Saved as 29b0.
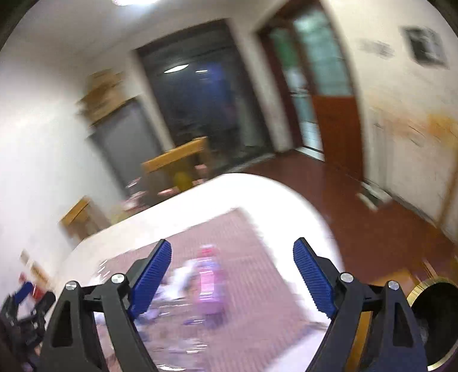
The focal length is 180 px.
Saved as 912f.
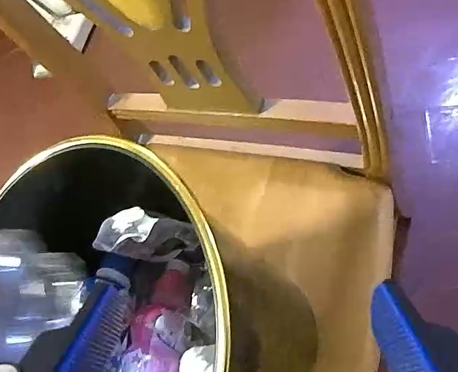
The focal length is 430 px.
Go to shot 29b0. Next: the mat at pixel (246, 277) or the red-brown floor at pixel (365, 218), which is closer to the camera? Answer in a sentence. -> I'd say the mat.
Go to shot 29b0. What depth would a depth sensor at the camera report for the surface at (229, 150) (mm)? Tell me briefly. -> About 3067 millimetres.
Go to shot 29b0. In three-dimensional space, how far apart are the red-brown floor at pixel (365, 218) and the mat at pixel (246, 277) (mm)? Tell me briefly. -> About 1351 millimetres, straight-line.
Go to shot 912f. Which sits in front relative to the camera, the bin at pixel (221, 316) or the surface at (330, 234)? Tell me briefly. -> Should be the bin at pixel (221, 316).
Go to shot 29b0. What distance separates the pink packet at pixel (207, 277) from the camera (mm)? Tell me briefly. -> Looks like 321 millimetres.
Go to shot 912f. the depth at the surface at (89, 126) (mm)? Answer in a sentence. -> It's roughly 1273 millimetres from the lens.
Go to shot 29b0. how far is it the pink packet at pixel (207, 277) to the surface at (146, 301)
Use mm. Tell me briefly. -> Approximately 274 millimetres.
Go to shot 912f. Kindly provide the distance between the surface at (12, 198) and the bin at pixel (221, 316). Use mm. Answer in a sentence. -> It's about 202 millimetres.
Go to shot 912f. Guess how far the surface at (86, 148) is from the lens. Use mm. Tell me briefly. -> Maybe 256 millimetres.
